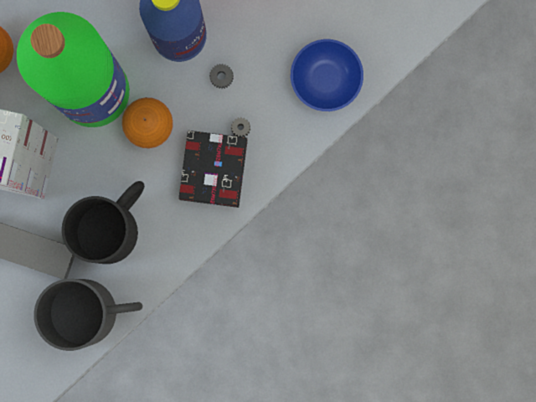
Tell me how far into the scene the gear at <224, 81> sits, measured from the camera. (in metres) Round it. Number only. 1.5
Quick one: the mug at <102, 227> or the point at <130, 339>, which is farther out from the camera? point at <130, 339>
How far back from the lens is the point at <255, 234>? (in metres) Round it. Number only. 2.2
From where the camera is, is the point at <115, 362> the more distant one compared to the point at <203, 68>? yes
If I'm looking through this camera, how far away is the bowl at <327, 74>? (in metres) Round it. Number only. 1.5
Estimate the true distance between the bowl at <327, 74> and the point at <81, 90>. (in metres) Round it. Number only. 0.4
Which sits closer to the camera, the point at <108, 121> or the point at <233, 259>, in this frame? point at <108, 121>
